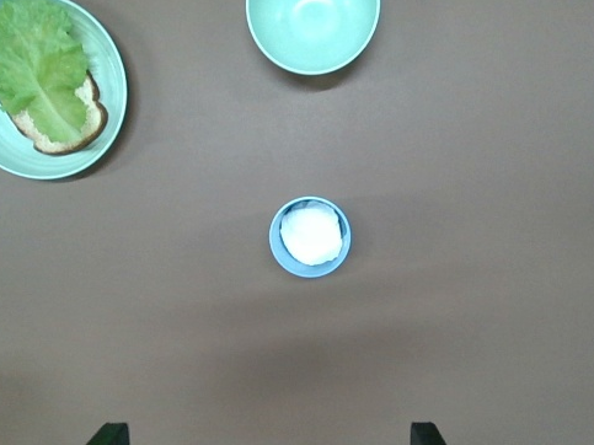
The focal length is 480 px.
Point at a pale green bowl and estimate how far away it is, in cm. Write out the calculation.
Position in the image: (312, 3)
Edge pixels: (246, 14), (379, 14)
Apparent span = 379 - 246 = 133 px
Physical span ≈ 13.5 cm
Depth = focal length · physical span / apparent span = 480 · 13.5 / 133 = 48.7 cm
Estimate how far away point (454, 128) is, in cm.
54.2
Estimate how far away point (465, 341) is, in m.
0.58
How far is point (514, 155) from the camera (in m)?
0.55
